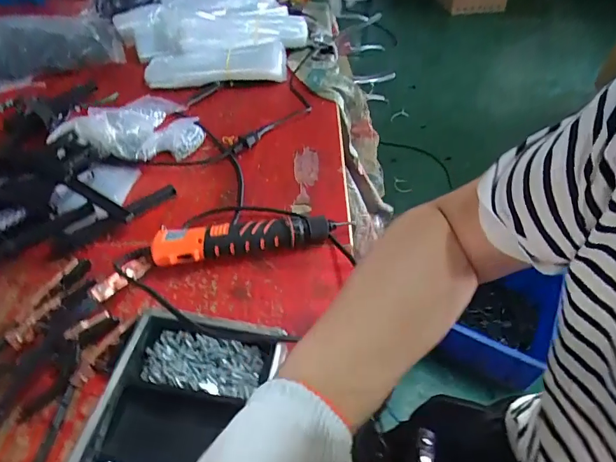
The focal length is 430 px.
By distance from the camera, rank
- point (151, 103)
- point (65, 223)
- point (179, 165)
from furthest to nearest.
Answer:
point (151, 103), point (179, 165), point (65, 223)

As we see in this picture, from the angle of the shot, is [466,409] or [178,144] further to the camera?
[178,144]

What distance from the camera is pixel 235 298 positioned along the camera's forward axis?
52.0 cm

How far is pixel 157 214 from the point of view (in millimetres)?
613

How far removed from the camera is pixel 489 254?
0.376m

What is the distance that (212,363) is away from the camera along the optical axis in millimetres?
446

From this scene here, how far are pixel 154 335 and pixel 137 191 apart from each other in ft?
0.941

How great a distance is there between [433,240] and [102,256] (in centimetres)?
41.8

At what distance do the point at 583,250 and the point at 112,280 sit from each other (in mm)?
452

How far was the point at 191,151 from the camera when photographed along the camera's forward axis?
2.321 feet

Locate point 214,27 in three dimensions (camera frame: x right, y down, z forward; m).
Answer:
(-0.186, -0.405, 0.856)

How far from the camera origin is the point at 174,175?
66.9 cm

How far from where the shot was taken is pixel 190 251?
1.719ft

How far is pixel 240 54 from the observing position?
0.890 m

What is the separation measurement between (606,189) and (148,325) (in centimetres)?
42.1

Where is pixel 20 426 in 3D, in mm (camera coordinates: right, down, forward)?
(-279, 189, 416)

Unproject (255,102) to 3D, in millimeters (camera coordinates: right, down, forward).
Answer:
(-102, -250, 835)

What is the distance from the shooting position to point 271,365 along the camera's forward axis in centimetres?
45.3

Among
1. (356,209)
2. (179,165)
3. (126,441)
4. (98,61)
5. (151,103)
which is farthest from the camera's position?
(356,209)

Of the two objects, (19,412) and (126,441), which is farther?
(19,412)

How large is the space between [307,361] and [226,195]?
1.426 feet

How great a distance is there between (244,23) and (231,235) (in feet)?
1.613

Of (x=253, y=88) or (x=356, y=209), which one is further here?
(x=356, y=209)
